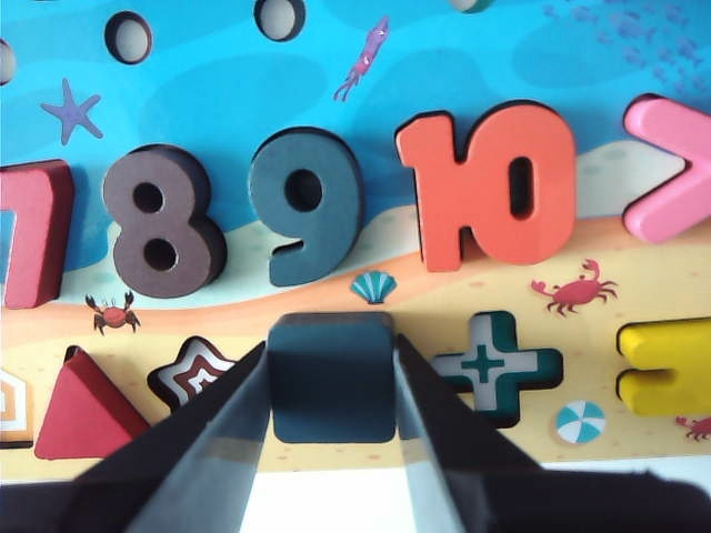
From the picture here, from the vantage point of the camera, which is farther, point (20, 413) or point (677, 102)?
point (20, 413)

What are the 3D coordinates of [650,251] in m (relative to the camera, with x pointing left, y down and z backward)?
(-0.073, -0.003, -0.128)

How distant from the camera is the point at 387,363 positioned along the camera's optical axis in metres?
0.116

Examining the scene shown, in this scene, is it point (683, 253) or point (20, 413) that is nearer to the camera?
point (683, 253)

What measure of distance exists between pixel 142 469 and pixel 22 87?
0.387 feet

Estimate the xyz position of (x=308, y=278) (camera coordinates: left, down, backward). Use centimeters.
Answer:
(1.4, 0.4, -13.2)

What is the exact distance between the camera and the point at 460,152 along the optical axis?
0.125 m

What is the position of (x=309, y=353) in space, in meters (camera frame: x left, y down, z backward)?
(0.012, 0.021, -0.117)

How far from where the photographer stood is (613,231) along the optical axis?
12.8cm

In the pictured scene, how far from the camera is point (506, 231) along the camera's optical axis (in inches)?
4.84

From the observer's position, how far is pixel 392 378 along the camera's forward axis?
117 millimetres

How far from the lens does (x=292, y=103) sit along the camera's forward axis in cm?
12.7

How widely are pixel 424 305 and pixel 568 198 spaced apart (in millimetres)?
45

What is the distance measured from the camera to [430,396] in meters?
0.086

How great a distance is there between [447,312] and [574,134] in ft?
0.179

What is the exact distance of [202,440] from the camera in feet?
0.242

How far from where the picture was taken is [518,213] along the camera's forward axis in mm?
126

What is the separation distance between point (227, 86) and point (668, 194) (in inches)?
4.34

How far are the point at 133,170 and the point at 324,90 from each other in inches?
2.06

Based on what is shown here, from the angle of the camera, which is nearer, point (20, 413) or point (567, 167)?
point (567, 167)

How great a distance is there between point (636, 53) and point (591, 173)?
2.8 centimetres
